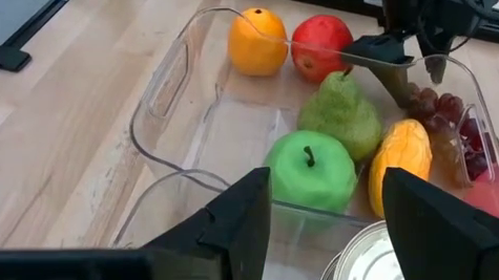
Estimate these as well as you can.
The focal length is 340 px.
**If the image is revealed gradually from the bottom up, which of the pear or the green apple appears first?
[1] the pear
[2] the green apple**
[2]

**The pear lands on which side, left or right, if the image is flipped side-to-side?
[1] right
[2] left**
[2]

